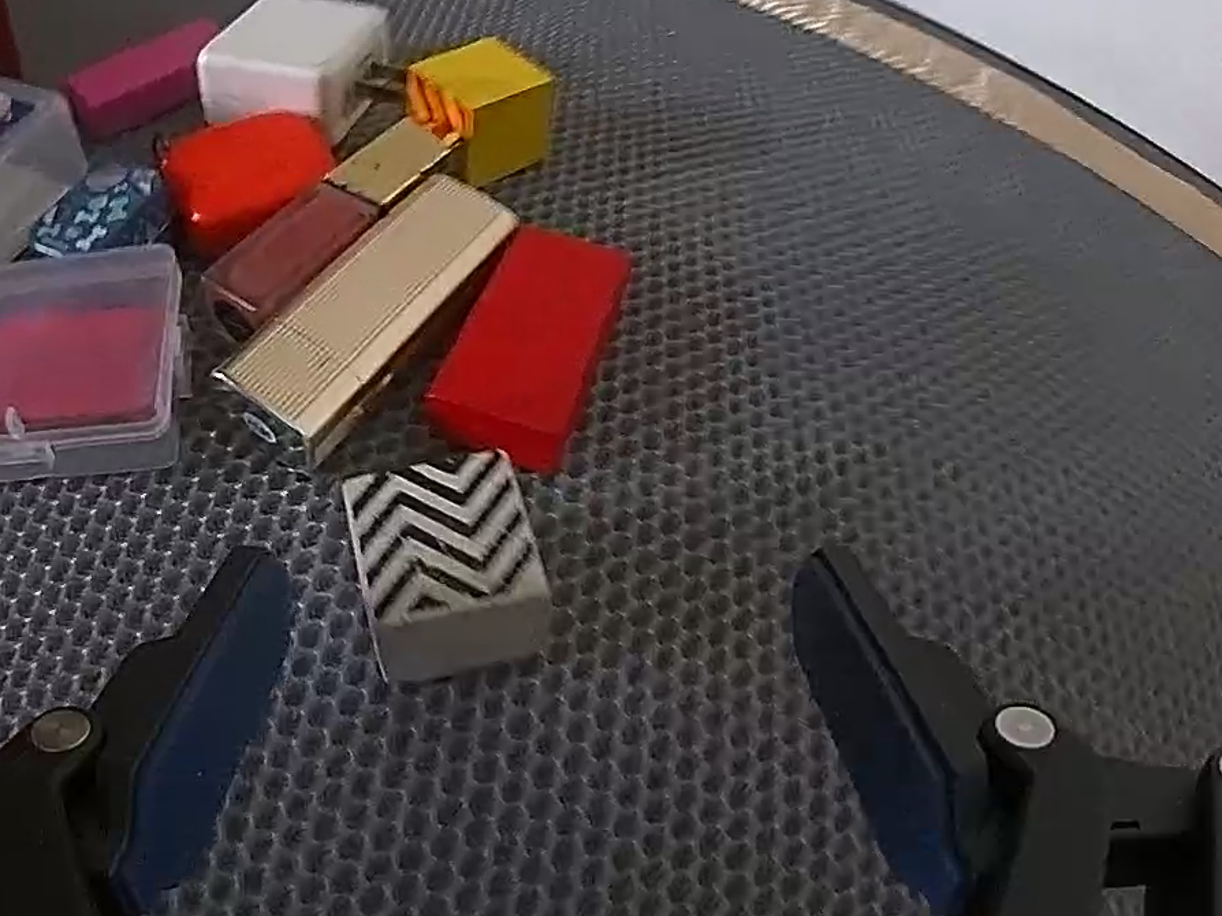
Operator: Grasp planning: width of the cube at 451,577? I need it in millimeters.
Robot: It measures about 31 millimeters.
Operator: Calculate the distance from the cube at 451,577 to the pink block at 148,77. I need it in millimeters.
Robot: My estimate is 214 millimeters.
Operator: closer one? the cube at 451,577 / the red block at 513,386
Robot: The cube is closer.
